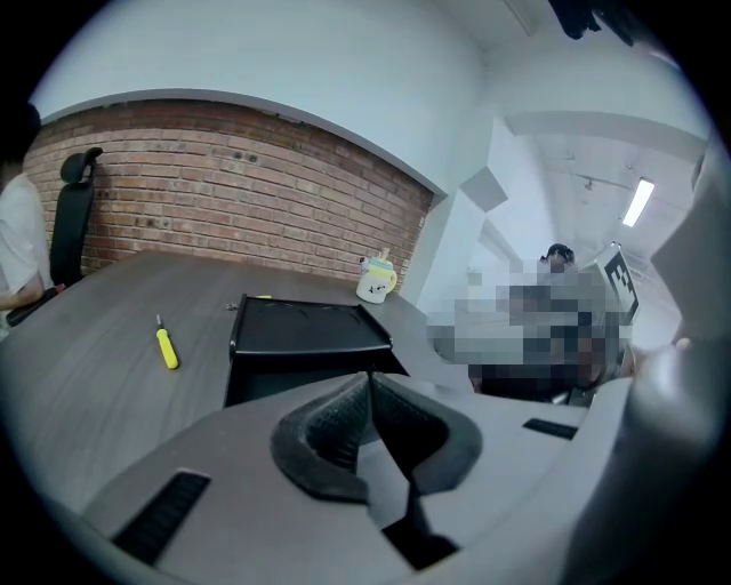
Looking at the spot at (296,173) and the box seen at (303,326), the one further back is the spot at (296,173).
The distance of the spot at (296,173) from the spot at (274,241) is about 33.6 cm.
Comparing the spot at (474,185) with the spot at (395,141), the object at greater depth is the spot at (474,185).
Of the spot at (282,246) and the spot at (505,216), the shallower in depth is the spot at (282,246).
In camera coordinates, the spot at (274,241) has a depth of 74.7 cm.
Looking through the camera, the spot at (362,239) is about 95.0 cm away.
